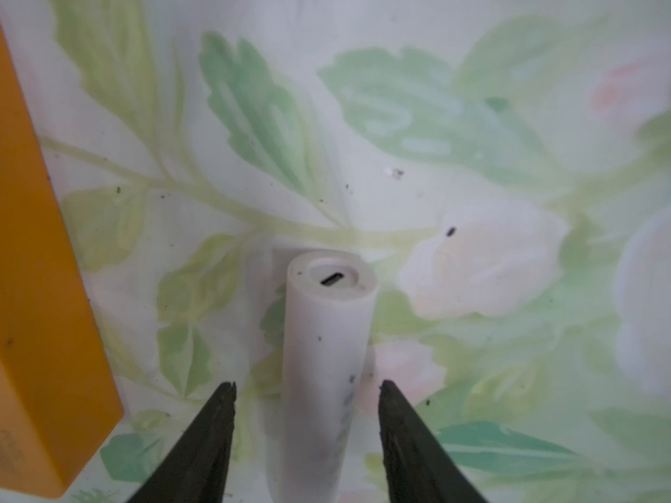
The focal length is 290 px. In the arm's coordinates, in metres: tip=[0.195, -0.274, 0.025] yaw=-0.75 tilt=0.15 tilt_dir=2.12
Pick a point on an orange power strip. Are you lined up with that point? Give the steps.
Orange power strip: pixel (12, 394)
Going straight down, the gripper lands at: (310, 400)
Error right in the picture ≈ -0.090 m
Error up in the picture ≈ 0.006 m
Picture right, in the arm's axes = (cos(yaw), sin(yaw)) = (cos(-0.75), sin(-0.75)) = (0.732, -0.682)
Picture up, in the arm's axes = (-sin(yaw), cos(yaw)) = (0.682, 0.732)
Move = error right × picture right + error up × picture up = -0.090 × (0.732, -0.682) + 0.006 × (0.682, 0.732) = (-0.062, 0.066) m
New position = tip + move = (0.195, -0.274) + (-0.062, 0.066) = (0.133, -0.208) m
Length of the move = √((-0.062)² + 0.066²) = 0.091 m
Lined up (within 0.02 m)? 0.091 ≥ 0.02, so no
